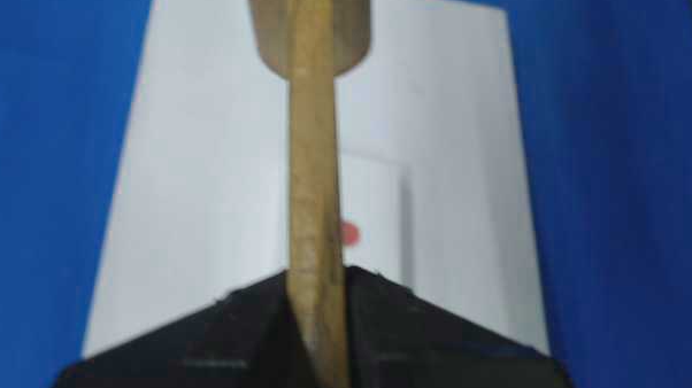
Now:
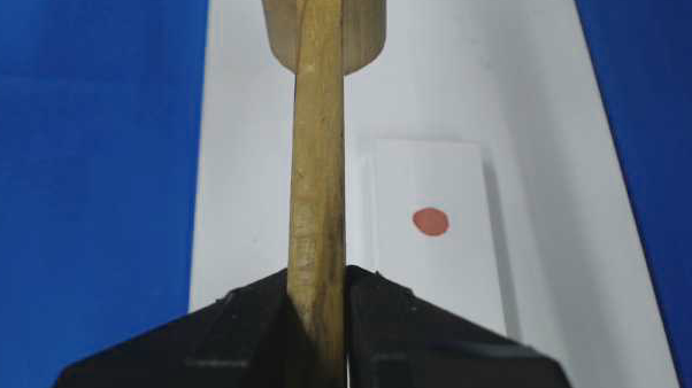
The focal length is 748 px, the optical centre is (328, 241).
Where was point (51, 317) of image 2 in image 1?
out of view
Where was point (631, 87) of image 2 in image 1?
[550, 127]
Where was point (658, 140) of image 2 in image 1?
[568, 180]
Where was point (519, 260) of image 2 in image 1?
[424, 280]
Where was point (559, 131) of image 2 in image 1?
[477, 161]
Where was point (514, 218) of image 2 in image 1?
[424, 240]
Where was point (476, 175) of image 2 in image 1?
[392, 195]
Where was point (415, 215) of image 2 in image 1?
hidden
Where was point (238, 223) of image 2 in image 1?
[156, 218]
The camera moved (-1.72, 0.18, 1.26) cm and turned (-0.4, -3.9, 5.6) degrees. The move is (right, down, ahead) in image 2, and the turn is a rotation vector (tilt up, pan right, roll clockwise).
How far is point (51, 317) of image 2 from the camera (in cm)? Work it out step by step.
Same point in image 1: out of view, so can't triangulate
Estimated depth ≈ 34.0 cm
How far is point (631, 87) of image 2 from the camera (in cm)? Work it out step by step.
Same point in image 1: (550, 127)
Lens distortion: small
Corrected for the turn = (550, 127) rotated by (0.4, 3.9, -5.6) degrees = (594, 95)
Disparity in x = 594 - 631 = -37 px
Pixels from centre = 594 - 328 = 266 px
Depth = (focal length * move right - pixels from centre * move ahead) / disparity = (748 * (-1.72) - 266 * 1.26) / (-37) = (-1286.56 - 335.16) / (-37) = -1621.72 / (-37) = 43.8 cm
